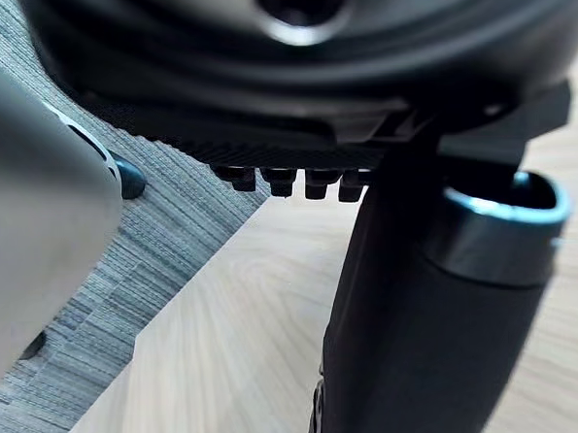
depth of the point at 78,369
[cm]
That's 57.5 centimeters.

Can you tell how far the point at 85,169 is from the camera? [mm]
Looks like 139 millimeters.

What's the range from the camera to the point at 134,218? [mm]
It's 599 millimeters away.

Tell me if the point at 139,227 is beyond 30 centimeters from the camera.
Yep.

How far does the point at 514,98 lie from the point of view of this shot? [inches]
The point at 514,98 sits about 1.8 inches away.

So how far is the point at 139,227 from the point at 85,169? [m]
It's about 0.511 meters.

